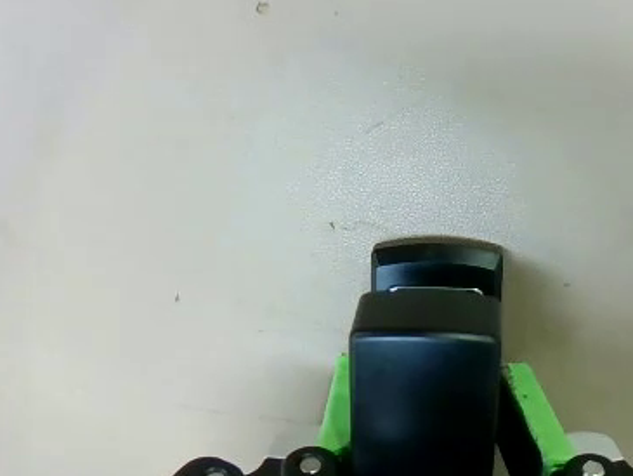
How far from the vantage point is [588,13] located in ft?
0.451

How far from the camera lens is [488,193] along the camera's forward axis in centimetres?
15.4

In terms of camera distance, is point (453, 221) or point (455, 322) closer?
point (455, 322)

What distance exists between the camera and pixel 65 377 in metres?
0.221

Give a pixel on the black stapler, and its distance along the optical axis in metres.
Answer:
[430,350], 0.102 metres

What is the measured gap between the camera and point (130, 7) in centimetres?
18.8

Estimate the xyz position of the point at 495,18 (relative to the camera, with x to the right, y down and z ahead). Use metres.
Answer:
(0.044, -0.055, 0.147)

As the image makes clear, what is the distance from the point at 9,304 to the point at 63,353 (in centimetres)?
3.2

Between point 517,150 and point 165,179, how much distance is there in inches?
4.11

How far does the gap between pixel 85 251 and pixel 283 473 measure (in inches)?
5.26

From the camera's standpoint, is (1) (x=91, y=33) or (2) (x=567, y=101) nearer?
(2) (x=567, y=101)

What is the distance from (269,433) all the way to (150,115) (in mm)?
104

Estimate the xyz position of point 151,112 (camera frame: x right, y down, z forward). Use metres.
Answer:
(-0.052, -0.038, 0.189)

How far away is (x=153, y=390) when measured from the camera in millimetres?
204

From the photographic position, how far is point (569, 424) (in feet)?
0.497

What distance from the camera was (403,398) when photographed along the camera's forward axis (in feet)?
0.343

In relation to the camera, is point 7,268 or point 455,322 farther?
point 7,268

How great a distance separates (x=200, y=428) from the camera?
19.9 cm
